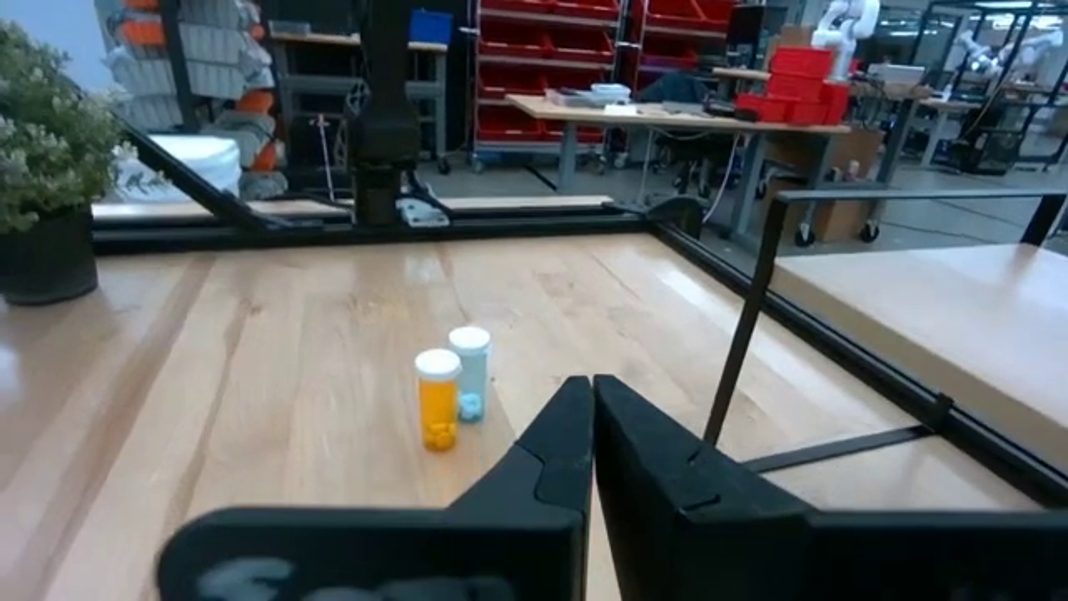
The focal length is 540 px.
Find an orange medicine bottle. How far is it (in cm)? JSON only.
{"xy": [439, 368], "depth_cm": 31.4}
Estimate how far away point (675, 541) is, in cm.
6.0
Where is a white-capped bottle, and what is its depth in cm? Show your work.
Location: (469, 339)
Opposite edges: (469, 326), (469, 421)
Size in pixels = 421 - 326 = 95 px
True size ≈ 6.6 cm
Depth = focal length × true size / size in pixels = 540 × 6.6 / 95 = 37.5 cm
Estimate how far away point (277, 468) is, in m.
0.315
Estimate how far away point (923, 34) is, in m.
4.579
